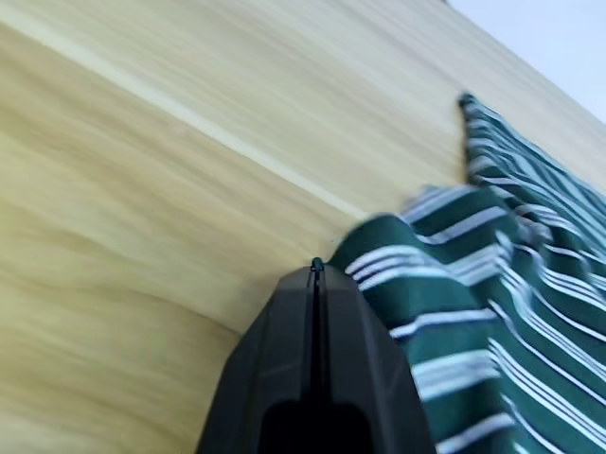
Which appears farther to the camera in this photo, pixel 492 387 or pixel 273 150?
pixel 273 150

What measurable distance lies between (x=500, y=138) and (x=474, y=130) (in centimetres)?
2.0

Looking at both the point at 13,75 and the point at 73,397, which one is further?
the point at 13,75

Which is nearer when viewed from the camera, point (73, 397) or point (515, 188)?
point (73, 397)

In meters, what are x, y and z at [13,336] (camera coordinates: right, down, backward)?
(-0.075, 0.023, -0.072)

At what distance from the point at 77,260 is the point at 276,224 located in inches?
2.57

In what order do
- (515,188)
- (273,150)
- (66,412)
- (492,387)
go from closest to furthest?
(66,412), (492,387), (273,150), (515,188)

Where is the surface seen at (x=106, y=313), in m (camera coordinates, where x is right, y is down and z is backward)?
(-0.057, 0.020, -0.082)

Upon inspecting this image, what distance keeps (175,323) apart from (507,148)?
253 millimetres

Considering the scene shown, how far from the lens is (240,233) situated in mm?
109

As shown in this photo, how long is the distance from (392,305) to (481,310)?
1.89 inches

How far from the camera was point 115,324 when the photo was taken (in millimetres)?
81

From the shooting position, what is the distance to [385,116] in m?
0.21

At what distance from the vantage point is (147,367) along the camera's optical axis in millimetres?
80

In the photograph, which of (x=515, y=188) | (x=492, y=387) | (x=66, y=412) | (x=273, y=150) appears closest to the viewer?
(x=66, y=412)

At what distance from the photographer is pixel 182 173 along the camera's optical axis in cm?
11.1

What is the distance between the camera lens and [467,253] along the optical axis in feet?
0.42

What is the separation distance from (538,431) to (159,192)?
0.548 ft

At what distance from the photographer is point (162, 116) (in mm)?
120

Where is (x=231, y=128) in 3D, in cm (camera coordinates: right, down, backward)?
(-3.5, -5.4, -13.1)

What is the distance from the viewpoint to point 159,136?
11.5cm

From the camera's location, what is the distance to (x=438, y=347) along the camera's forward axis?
0.10 m

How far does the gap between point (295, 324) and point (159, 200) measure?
0.07 m
